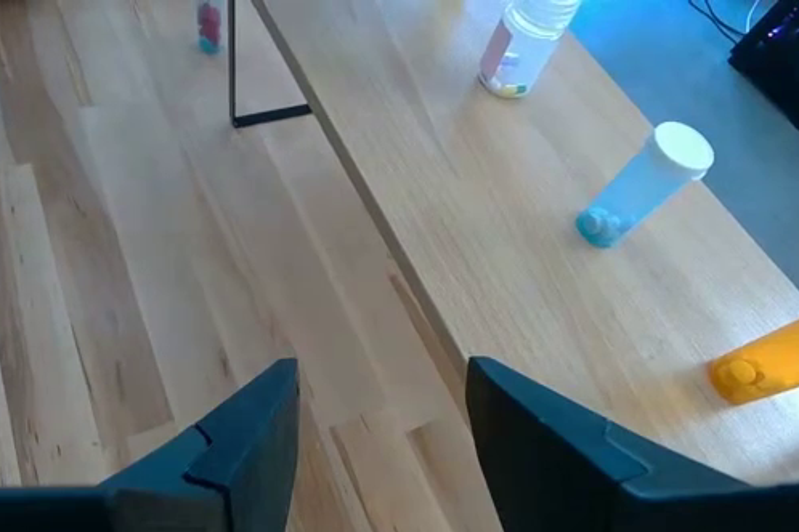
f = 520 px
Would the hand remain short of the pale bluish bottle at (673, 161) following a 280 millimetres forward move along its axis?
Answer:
no
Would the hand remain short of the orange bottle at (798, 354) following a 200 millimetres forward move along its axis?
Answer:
no
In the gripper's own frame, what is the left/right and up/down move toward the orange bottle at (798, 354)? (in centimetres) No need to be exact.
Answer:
17 centimetres to the right; 4 centimetres down
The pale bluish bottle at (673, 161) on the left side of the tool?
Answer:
no
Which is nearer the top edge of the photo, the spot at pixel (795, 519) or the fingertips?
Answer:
the fingertips
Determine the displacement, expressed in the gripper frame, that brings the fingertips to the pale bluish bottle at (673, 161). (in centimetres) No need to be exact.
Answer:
12 centimetres to the right; 3 centimetres up; 12 centimetres forward
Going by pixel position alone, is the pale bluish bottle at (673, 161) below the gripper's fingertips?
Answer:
no
